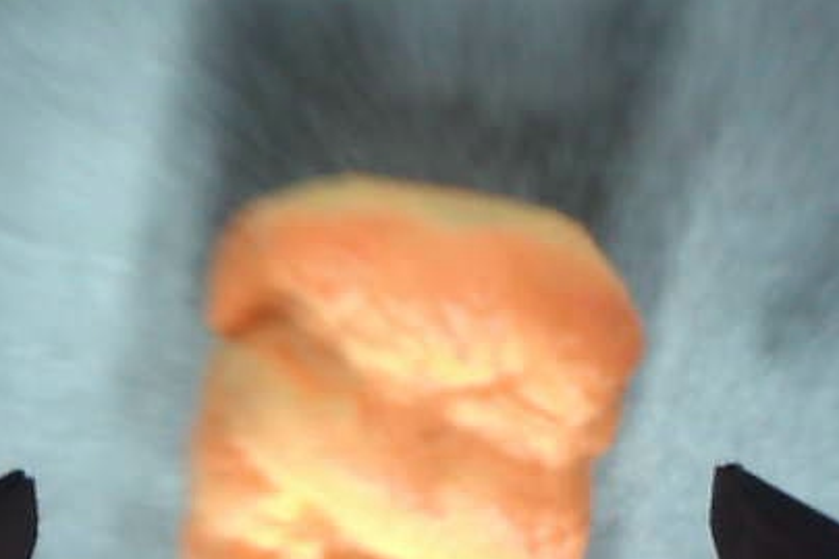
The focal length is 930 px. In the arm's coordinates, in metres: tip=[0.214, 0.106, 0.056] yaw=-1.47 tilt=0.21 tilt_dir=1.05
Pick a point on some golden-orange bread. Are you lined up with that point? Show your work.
Golden-orange bread: pixel (399, 466)
Spot straight below the gripper: (381, 498)
Gap right in the image ≈ 0.001 m
Gap up in the image ≈ 0.005 m
Image right, in the arm's axes = (cos(yaw), sin(yaw)) = (cos(-1.47), sin(-1.47)) = (0.101, -0.995)
Image up, in the arm's axes = (-sin(yaw), cos(yaw)) = (0.995, 0.101)
Move = gap right × image right + gap up × image up = 0.001 × (0.101, -0.995) + 0.005 × (0.995, 0.101) = (0.005, 0.000) m
Target = tip + move = (0.214, 0.106) + (0.005, 0.000) = (0.219, 0.106) m
Distance to move = √(0.005² + 0.000²) = 0.005 m
Lined up (within 0.02 m)? 0.005 < 0.02, so yes
